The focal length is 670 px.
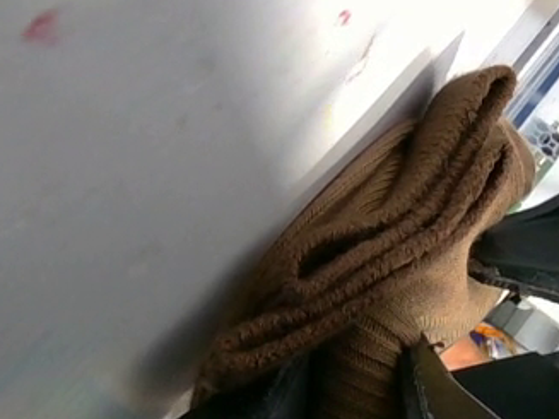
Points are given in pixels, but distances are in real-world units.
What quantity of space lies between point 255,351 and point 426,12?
0.062 metres

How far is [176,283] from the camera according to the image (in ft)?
0.311

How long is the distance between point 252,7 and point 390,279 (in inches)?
2.69

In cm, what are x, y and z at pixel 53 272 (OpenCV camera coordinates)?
(-2.1, 0.6, 6.7)

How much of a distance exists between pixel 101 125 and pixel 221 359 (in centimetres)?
6.2

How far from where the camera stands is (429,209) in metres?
0.126

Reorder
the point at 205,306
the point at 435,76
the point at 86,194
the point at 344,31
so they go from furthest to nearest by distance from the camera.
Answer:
the point at 435,76 → the point at 205,306 → the point at 344,31 → the point at 86,194

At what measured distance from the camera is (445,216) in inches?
4.92

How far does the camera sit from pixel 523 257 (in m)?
0.139

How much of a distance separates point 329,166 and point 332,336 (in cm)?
3.1

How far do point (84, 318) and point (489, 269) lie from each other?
9.2 cm

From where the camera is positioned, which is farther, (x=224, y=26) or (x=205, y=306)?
(x=205, y=306)

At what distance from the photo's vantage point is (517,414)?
16.3 cm

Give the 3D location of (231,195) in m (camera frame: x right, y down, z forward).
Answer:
(-0.006, -0.002, 0.091)

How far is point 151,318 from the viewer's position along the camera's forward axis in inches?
3.77

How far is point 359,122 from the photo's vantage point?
0.382ft

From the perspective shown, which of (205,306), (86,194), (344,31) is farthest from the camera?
(205,306)

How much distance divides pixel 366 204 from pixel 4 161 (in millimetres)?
84

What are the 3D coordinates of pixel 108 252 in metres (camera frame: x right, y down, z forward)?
(-0.017, 0.005, 0.073)

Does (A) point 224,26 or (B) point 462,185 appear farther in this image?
(B) point 462,185

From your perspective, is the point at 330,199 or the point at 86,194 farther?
the point at 330,199

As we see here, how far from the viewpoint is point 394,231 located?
121mm

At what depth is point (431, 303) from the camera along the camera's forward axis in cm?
13.0
